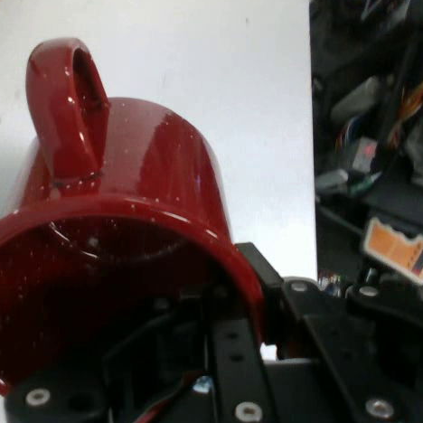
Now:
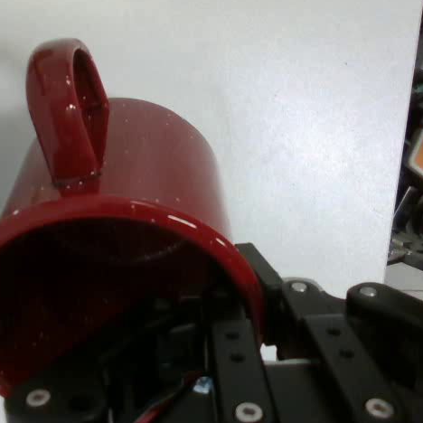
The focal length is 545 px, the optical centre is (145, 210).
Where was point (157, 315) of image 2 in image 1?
moved
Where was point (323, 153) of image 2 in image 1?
[257, 202]
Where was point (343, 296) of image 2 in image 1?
hidden
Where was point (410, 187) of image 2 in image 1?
[371, 268]
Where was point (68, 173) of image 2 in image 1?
moved
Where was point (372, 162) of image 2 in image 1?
[293, 207]
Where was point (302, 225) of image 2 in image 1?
hidden
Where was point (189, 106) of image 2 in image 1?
hidden
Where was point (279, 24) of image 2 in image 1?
[215, 120]
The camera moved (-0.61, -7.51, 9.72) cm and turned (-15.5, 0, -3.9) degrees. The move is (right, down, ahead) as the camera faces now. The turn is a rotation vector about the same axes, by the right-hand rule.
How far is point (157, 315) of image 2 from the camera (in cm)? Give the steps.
In image 1: it moved, so can't triangulate
Depth by eye ~ 14.3 cm
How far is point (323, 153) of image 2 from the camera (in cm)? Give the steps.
In image 1: (257, 202)
Lens distortion: small
With the camera's turn undone = (257, 202) rotated by (15.5, 0, 3.9) degrees = (267, 58)
Disparity in y = 58 - 153 = -95 px
Pixels from centre = 58 - 210 = -152 px
Depth = (focal length * move down - pixels from centre * move ahead) / disparity = (545 * (-7.51) - (-152) * 9.72) / (-95) = (-4092.95 - (-1477.44)) / (-95) = -2615.51 / (-95) = 27.5 cm
